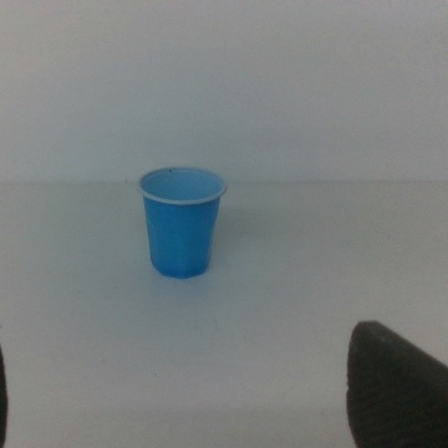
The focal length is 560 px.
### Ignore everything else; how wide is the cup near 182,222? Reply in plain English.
For the cup near 182,222, the width is 5.4 cm.

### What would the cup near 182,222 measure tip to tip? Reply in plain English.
The actual length of the cup near 182,222 is close to 9.3 cm.

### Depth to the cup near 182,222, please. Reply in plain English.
The z-distance from the camera to the cup near 182,222 is 43.0 cm.

